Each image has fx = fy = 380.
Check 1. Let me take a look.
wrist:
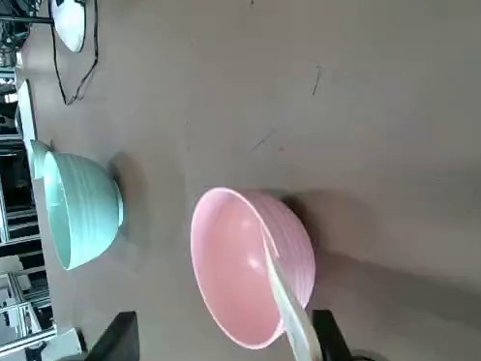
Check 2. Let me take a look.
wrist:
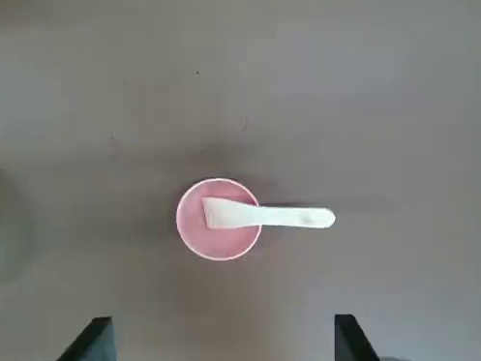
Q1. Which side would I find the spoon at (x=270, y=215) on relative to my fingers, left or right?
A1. Right.

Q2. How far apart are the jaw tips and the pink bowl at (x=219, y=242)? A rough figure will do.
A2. 40cm.

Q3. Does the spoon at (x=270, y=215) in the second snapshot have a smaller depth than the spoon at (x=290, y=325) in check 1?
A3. No.

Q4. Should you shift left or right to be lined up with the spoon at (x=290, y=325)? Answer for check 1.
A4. Right.

